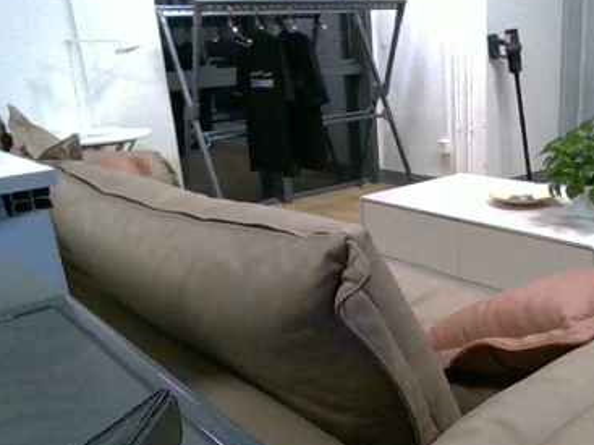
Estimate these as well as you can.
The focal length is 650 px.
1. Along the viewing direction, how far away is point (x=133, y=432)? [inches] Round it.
It's 3 in away.
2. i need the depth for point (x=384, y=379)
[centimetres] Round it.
Its depth is about 63 cm.
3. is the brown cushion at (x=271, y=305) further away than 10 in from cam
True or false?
True.
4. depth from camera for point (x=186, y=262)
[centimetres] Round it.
It's about 76 cm away.
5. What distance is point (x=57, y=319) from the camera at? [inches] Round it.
24 in from the camera.
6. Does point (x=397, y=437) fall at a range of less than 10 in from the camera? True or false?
False.
